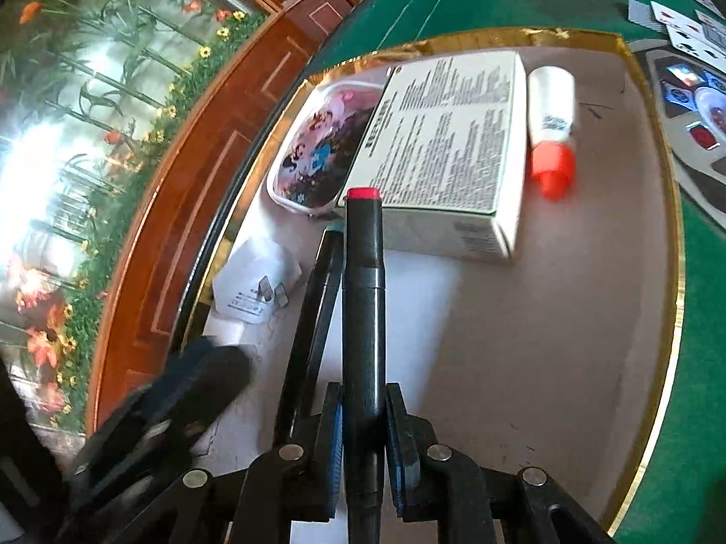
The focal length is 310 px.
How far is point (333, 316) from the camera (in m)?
0.165
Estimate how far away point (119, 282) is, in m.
0.665
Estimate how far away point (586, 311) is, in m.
0.096
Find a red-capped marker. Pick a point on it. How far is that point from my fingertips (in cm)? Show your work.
Where the fingertips would meet: pixel (361, 396), depth ≈ 12.9 cm
Red-capped marker: pixel (360, 345), depth ≈ 10.1 cm
Forward = object depth - fingertip depth = 10.1 - 12.9 = -2.8 cm
Right of the fingertips ≈ 0.0 cm
Down from the fingertips ≈ -2.5 cm
Straight-line distance = √(forward² + right² + down²) = √((-2.8)² + 0.0² + (-2.5)²) = 3.8 cm
